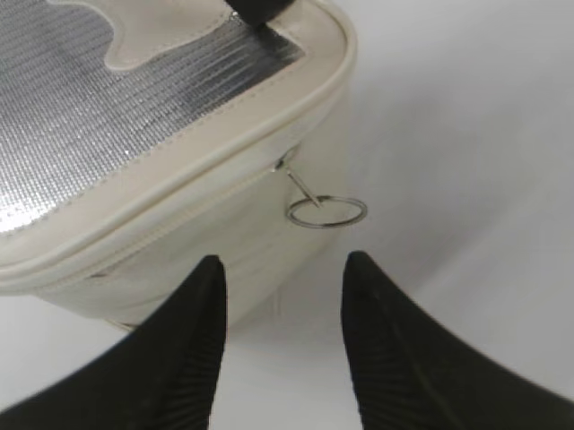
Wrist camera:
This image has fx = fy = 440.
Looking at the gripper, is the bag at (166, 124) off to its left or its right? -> left
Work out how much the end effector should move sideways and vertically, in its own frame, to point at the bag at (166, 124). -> Left by 33 millimeters; up by 40 millimeters
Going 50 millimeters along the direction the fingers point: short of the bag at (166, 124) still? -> No
